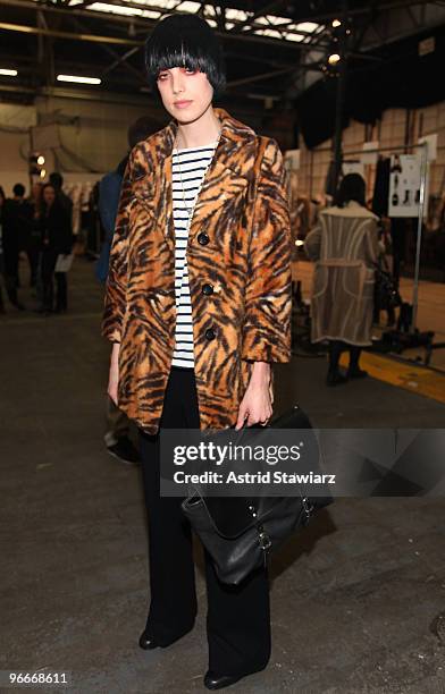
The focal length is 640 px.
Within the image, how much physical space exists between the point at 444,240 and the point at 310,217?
2.83 m

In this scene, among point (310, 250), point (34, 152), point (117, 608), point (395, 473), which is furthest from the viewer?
point (34, 152)

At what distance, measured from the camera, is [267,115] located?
1989 cm

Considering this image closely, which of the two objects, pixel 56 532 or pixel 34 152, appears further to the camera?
pixel 34 152

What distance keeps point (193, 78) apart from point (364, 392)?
353cm

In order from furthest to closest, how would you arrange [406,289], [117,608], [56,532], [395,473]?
[406,289]
[395,473]
[56,532]
[117,608]

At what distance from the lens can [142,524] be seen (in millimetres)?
2703

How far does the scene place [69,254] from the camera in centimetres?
759

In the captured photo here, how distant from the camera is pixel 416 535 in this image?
8.64 ft

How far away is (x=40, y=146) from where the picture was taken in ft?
59.5

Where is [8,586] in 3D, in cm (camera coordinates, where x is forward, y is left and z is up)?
(225, 76, -85)

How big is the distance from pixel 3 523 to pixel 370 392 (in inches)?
112

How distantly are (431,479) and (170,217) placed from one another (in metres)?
2.27

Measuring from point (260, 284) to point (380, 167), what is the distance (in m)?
6.35

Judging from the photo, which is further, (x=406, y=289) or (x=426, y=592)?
(x=406, y=289)

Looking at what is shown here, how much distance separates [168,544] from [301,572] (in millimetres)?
791

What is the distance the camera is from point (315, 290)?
5031 millimetres

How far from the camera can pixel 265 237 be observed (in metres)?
1.46

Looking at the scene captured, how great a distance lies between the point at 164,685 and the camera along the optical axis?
5.81ft

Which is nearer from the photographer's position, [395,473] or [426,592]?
[426,592]

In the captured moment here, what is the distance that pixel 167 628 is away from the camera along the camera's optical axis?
1.90m

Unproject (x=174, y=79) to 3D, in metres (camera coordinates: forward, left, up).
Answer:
(1.43, 0.11, 0.60)

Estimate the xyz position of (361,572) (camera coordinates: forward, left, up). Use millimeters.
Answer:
(2365, -517, -837)
